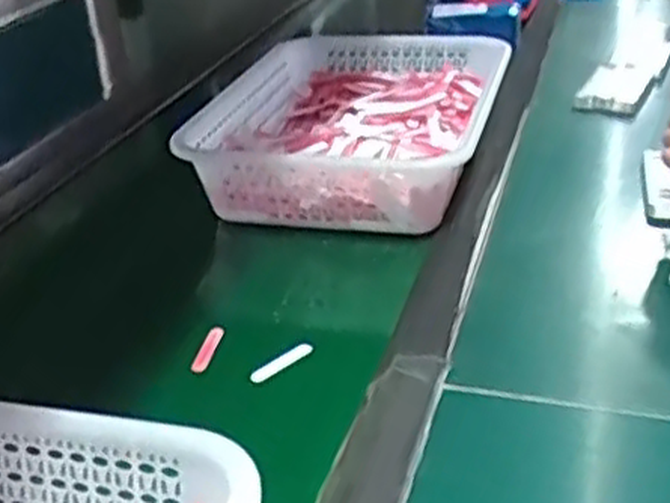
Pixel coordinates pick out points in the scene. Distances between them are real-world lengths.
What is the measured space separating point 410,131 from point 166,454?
0.51 m

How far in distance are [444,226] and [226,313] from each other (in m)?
0.21

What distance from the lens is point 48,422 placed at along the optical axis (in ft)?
1.47

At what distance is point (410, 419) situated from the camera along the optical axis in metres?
0.54

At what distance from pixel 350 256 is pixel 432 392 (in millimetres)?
240

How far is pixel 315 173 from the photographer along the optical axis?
0.75 m

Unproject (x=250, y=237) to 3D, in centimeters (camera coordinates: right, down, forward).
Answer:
(-7.6, -1.3, 80.0)

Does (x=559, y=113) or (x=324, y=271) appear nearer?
(x=324, y=271)

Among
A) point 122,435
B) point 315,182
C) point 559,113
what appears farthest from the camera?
point 559,113

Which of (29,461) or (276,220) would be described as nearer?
(29,461)

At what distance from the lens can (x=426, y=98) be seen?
904 mm

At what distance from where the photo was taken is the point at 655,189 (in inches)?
30.56

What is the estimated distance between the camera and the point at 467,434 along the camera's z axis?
0.54m

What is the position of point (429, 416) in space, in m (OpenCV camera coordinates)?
(0.058, 0.101, 0.547)

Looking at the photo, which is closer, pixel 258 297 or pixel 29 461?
pixel 29 461

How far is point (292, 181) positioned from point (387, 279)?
11.9 centimetres

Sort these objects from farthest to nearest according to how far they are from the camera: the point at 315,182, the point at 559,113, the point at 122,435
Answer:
1. the point at 559,113
2. the point at 315,182
3. the point at 122,435

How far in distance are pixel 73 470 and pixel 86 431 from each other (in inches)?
0.99

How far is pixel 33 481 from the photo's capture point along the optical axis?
0.46m

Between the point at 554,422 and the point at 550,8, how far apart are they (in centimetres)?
104.5

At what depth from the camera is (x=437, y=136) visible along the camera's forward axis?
0.86 metres

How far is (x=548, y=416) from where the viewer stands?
547 mm

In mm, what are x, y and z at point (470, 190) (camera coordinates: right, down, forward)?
(124, -56, 817)
